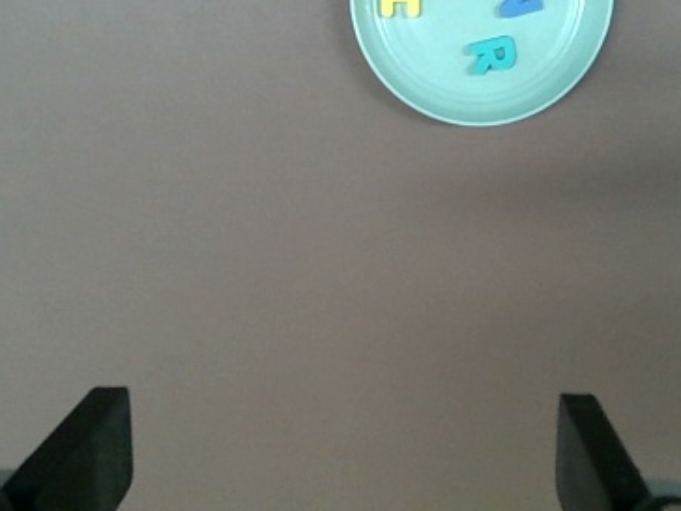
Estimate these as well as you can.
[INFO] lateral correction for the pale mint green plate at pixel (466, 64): Right.
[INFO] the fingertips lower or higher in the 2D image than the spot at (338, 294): Lower.
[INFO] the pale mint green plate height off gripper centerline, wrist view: Up by 9.8cm.
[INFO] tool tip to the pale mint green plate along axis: 42.5cm.
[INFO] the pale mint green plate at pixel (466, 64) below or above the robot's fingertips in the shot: Above.
